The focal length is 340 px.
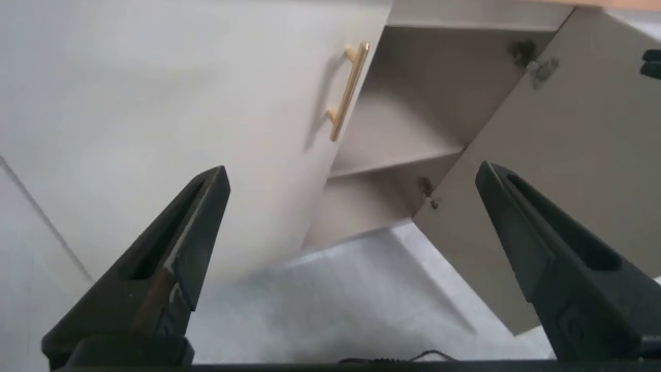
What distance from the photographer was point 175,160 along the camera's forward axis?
0.41 metres

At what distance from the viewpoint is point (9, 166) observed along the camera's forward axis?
32.5 centimetres

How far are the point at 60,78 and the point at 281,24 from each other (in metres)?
0.20

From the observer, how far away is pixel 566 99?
576mm

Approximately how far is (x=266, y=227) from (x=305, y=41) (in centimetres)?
38.4

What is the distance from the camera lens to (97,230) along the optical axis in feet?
1.47

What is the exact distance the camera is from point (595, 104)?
0.55 meters

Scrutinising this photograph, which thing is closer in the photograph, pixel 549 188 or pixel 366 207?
pixel 549 188

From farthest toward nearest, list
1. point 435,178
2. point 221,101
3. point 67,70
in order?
point 435,178 > point 221,101 > point 67,70

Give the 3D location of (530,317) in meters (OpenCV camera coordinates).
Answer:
(0.461, 0.297, 0.760)

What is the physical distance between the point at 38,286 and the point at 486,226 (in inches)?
32.07

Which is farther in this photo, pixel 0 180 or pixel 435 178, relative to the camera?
pixel 435 178

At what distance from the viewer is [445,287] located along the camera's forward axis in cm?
100.8

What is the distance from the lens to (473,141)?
0.74 metres

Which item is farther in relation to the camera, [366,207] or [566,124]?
[366,207]

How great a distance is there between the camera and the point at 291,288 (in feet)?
2.90

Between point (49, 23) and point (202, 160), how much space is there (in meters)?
0.21

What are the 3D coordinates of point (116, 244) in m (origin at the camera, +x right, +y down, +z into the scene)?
(-0.310, 0.082, 0.485)

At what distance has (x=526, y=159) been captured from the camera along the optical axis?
2.169ft

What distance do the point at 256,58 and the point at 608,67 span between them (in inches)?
21.44

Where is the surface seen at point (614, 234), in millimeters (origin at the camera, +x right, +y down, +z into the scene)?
(505, 81, 586)

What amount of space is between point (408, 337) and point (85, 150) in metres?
0.83

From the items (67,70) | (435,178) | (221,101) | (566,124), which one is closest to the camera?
(67,70)
